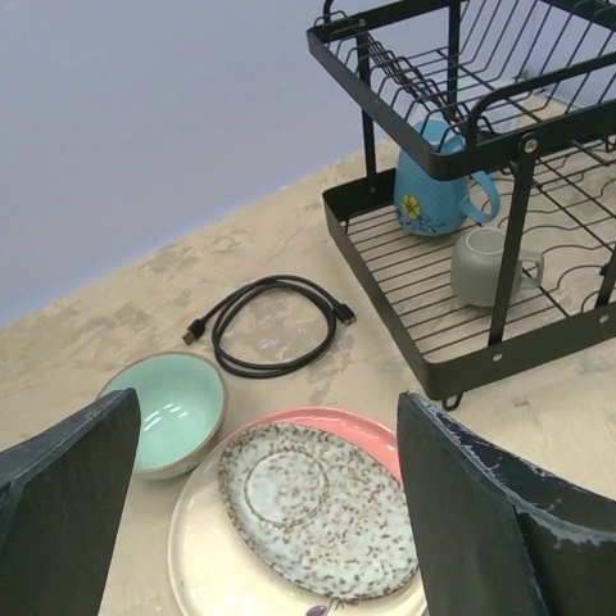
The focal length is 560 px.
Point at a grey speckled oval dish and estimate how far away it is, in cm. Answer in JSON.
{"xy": [315, 499], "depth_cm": 42.9}
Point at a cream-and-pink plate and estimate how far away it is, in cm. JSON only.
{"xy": [227, 584], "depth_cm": 40.1}
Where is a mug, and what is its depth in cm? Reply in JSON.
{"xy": [476, 253], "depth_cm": 50.3}
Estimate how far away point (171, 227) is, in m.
0.73
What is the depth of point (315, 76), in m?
0.72
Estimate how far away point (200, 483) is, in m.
0.46
